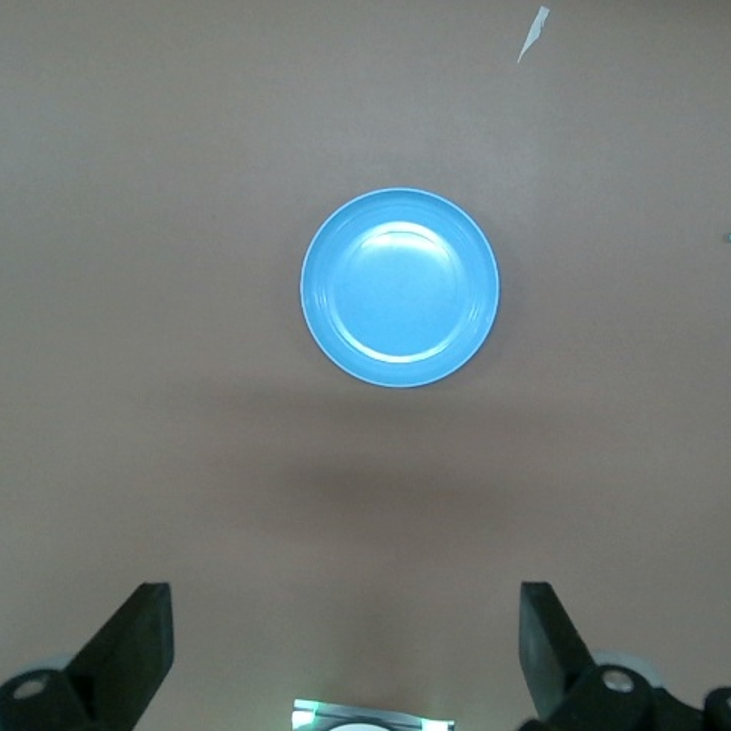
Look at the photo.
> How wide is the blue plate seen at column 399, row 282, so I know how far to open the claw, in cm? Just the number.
19.7
